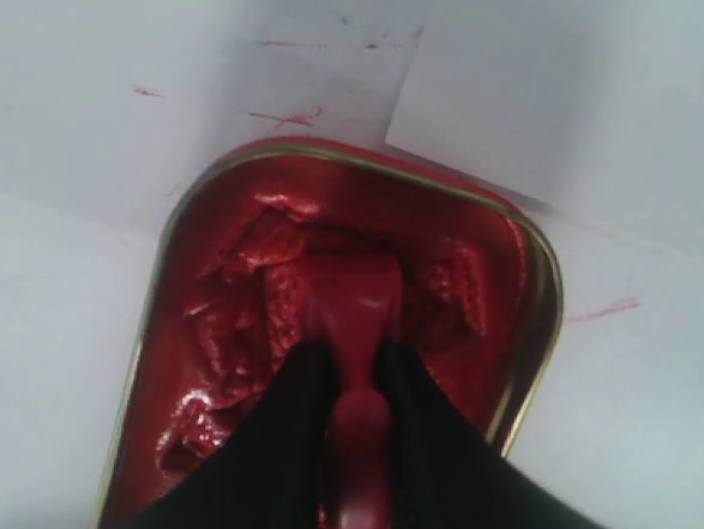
camera range to the point at (115, 472) (cm) = 13.6
3D distance between the point at (606, 70) and the point at (264, 371) (cm) = 9.4
depth reading for the point at (624, 140) (cm) = 12.9
depth reading for the point at (247, 392) (cm) = 12.3
measured depth of the point at (264, 371) (cm) = 12.3
the point at (263, 154) z-depth (cm) = 11.4
lens-to-point at (606, 70) distance (cm) = 12.2
